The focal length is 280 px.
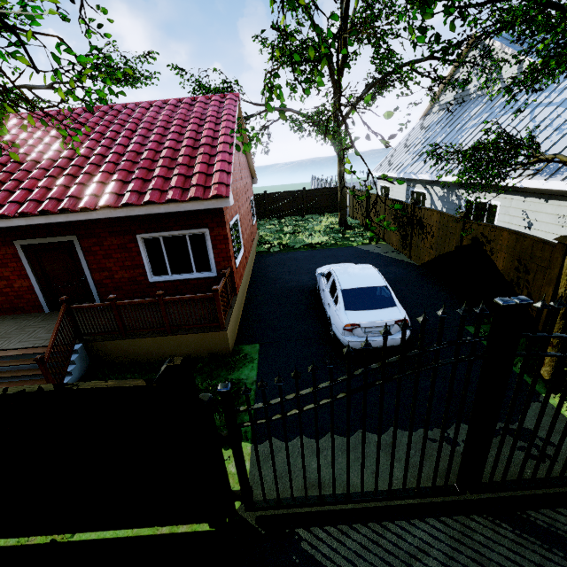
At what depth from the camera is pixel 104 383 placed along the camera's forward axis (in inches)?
115

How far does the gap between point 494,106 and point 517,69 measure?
1.54 meters

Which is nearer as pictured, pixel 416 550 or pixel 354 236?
pixel 416 550

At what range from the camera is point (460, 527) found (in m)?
3.57

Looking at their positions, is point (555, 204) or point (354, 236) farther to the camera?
point (354, 236)

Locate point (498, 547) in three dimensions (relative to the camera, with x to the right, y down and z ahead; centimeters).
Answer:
(255, 314, 336)

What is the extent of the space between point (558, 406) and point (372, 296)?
512 cm

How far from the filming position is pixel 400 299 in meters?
9.07

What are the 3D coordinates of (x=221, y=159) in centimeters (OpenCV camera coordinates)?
(-171, -338, 775)

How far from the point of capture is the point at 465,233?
7766mm

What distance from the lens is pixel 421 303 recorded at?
8.74 metres

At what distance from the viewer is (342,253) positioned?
14.1 metres

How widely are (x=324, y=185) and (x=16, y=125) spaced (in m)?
29.4

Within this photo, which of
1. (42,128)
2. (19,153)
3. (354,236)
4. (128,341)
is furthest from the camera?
(354,236)

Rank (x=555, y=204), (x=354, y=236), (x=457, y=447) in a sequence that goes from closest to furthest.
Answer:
(x=457, y=447), (x=555, y=204), (x=354, y=236)

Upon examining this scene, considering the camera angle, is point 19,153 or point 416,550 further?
point 19,153

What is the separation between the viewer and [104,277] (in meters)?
8.33

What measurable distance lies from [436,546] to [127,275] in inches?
345

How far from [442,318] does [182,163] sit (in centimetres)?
752

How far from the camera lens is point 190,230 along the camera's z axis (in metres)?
7.84

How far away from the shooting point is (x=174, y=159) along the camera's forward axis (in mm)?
8156

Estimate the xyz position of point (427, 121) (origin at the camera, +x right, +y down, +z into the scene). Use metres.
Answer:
(9.23, -10.36, 18.17)

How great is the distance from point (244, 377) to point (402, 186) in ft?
50.7
